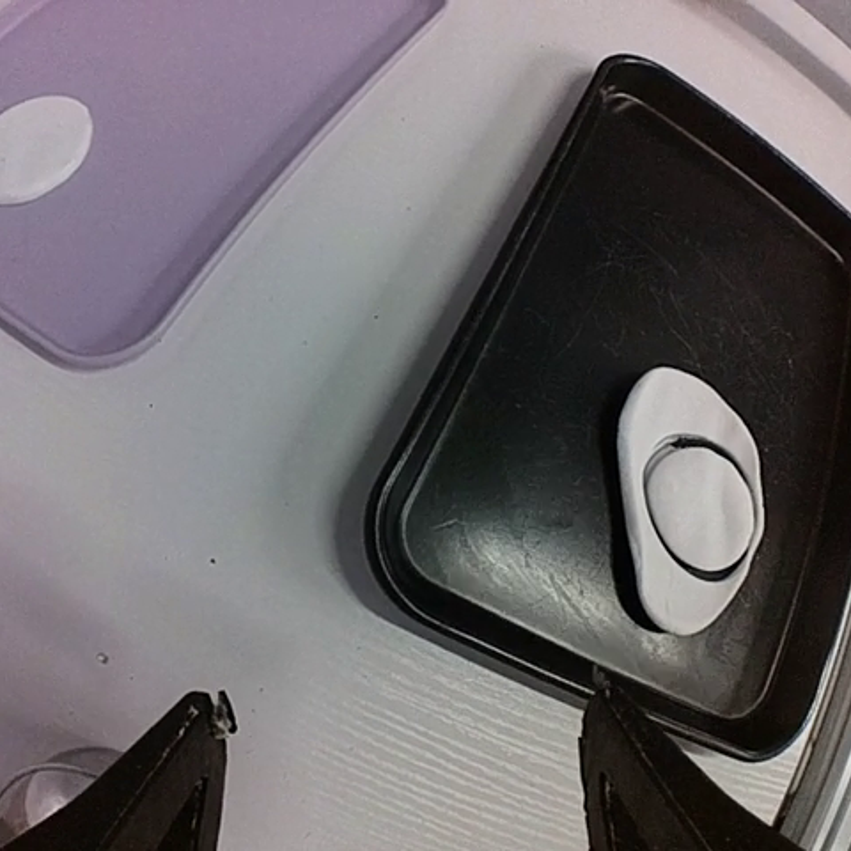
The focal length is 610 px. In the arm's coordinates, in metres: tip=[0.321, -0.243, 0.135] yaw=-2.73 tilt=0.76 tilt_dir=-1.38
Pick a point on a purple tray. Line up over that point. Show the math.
Purple tray: at (206, 93)
Going straight down, the gripper lands at: (336, 653)
Offset right in the image ≈ -0.078 m
Offset up in the image ≈ 0.254 m
Image right, in the arm's axes = (cos(yaw), sin(yaw)) = (cos(-2.73), sin(-2.73)) = (-0.916, -0.400)
Image up, in the arm's axes = (-sin(yaw), cos(yaw)) = (0.400, -0.916)
Move = offset right × image right + offset up × image up = -0.078 × (-0.916, -0.400) + 0.254 × (0.400, -0.916) = (0.173, -0.201) m
Target = tip + move = (0.321, -0.243) + (0.173, -0.201) = (0.494, -0.444) m
Distance to move = √(0.173² + (-0.201)²) = 0.265 m
Lined up already (within 0.02 m)? 0.265 ≥ 0.02, so no
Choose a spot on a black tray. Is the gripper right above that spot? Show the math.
Black tray: at (672, 243)
Going straight down, the gripper lands at: (336, 653)
Offset right in the image ≈ 0.174 m
Offset up in the image ≈ 0.200 m
Image right, in the arm's axes = (cos(yaw), sin(yaw)) = (cos(-2.73), sin(-2.73)) = (-0.916, -0.400)
Image up, in the arm's axes = (-sin(yaw), cos(yaw)) = (0.400, -0.916)
Move = offset right × image right + offset up × image up = 0.174 × (-0.916, -0.400) + 0.200 × (0.400, -0.916) = (-0.079, -0.253) m
Target = tip + move = (0.321, -0.243) + (-0.079, -0.253) = (0.242, -0.496) m
Distance to move = √((-0.079)² + (-0.253)²) = 0.265 m
Lined up (within 0.02 m)? 0.265 ≥ 0.02, so no
